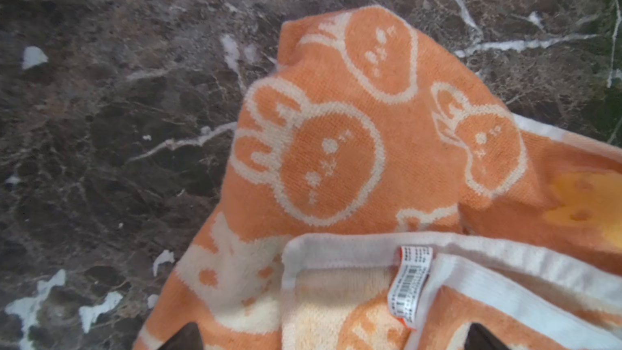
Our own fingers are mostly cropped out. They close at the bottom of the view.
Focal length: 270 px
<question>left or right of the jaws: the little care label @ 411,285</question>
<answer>Right</answer>
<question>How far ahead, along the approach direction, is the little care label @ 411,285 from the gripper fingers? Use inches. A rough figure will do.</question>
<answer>Around 1 inch</answer>
